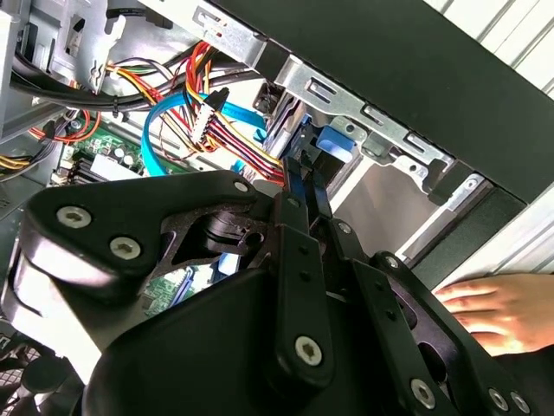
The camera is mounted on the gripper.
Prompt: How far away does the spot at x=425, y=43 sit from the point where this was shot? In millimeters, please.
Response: approximately 117 mm

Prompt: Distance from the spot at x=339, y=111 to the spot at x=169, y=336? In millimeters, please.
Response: approximately 104 mm

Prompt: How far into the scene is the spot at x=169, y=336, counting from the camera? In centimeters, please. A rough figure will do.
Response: approximately 6 cm

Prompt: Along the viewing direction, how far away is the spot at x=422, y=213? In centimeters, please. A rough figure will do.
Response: approximately 17 cm

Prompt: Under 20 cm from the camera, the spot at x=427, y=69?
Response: yep

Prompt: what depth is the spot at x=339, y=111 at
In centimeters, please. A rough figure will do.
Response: approximately 13 cm

